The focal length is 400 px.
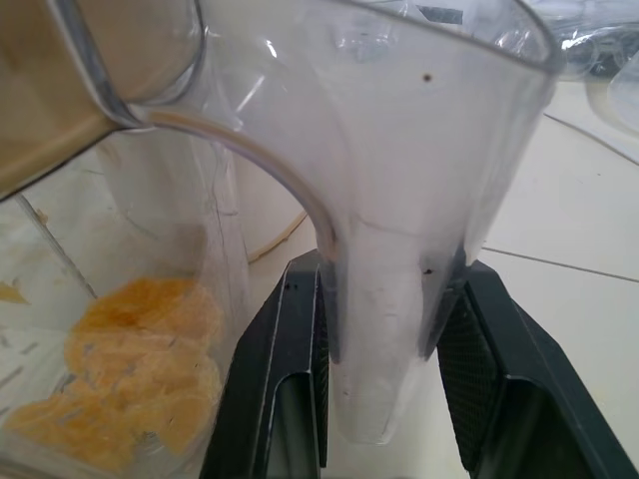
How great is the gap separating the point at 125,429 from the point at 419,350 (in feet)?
0.324

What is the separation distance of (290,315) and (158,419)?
8.6 cm

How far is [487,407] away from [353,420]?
1.86 inches

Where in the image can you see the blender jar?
[399,200]

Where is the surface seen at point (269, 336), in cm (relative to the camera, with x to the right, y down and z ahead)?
(-0.8, 1.6, 6.4)

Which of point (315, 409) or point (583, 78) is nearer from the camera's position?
point (315, 409)

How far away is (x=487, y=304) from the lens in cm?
6.8

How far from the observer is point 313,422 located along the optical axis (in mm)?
66

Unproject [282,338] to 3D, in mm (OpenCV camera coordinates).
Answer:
(-6, 16, 64)

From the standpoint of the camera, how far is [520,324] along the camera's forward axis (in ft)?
0.215

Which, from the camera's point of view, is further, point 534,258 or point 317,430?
point 534,258

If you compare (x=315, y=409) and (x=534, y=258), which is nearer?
(x=315, y=409)

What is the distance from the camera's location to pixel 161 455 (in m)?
0.124

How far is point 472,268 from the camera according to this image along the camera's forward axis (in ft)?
0.242

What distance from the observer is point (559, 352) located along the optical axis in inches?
2.49

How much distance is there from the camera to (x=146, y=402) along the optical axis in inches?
4.91

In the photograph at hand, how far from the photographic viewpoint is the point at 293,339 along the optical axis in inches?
2.51

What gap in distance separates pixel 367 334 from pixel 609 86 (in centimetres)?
40.6
